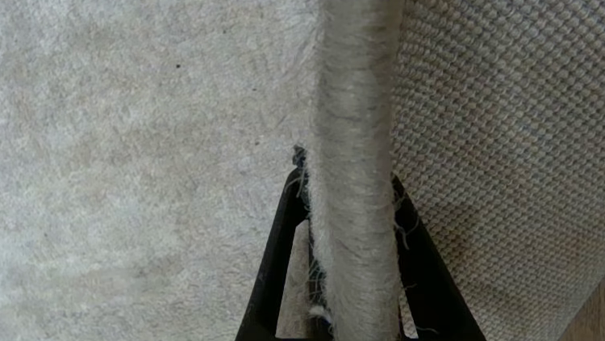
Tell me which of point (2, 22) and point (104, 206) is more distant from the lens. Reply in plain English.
Point (104, 206) is deeper.
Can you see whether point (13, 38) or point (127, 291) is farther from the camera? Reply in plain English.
The more distant is point (127, 291).
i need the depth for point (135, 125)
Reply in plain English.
30.5 centimetres from the camera.
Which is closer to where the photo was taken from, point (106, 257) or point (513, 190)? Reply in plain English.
Point (513, 190), by the look of it.
